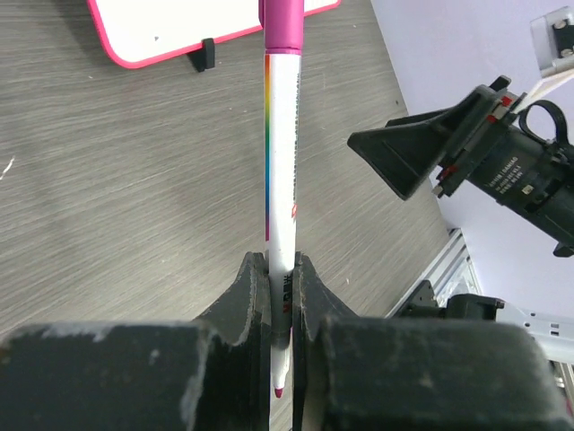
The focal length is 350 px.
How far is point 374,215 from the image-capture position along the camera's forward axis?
0.593m

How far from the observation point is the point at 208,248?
14.98 inches

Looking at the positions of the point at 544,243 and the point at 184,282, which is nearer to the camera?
the point at 184,282

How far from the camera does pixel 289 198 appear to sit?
4.43 inches

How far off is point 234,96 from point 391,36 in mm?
454

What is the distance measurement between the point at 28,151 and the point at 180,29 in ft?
0.596

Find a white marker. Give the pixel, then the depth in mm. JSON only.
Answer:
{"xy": [280, 162], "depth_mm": 107}

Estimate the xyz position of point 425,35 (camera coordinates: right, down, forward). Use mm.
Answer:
(269, -355, 682)

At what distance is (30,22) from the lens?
0.299 metres

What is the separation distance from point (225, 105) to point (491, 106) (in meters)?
0.289

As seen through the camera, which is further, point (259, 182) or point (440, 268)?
point (440, 268)

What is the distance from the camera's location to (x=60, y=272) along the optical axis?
0.944ft

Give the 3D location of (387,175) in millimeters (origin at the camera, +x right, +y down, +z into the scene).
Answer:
(86, -36, 303)

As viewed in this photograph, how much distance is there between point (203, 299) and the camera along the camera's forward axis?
36.8cm

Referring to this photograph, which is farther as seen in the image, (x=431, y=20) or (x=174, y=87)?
(x=431, y=20)

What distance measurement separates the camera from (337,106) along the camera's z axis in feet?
1.862

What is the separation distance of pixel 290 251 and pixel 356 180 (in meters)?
0.473

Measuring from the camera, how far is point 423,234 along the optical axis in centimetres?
69.7
